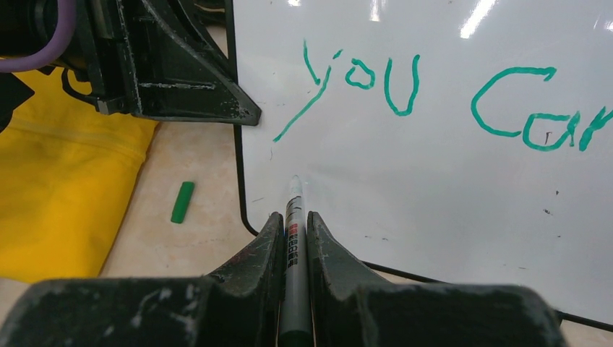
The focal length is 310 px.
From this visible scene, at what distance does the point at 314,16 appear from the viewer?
17.7 cm

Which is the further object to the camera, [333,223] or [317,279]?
[333,223]

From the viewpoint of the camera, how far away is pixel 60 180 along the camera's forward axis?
299 millimetres

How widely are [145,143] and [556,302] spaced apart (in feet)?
1.254

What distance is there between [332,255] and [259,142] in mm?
153

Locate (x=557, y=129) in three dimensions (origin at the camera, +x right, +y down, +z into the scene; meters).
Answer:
(0.133, -0.024, 0.163)

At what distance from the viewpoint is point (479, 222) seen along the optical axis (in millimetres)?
202

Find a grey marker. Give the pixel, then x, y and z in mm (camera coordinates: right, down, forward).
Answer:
(292, 217), at (-7, 20, 150)

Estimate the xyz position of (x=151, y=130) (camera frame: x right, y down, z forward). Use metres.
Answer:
(-0.168, -0.049, 0.337)

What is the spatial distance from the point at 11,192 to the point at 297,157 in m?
0.293

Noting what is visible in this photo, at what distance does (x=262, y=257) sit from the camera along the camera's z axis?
88 mm

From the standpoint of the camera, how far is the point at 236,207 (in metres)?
0.307

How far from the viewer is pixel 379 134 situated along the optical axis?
0.645ft

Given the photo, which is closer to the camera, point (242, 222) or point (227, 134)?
point (242, 222)

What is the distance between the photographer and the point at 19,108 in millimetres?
334

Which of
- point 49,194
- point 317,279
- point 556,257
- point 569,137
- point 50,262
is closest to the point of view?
point 317,279

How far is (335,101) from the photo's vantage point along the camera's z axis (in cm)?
19.7

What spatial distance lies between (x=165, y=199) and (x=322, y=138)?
0.641 ft
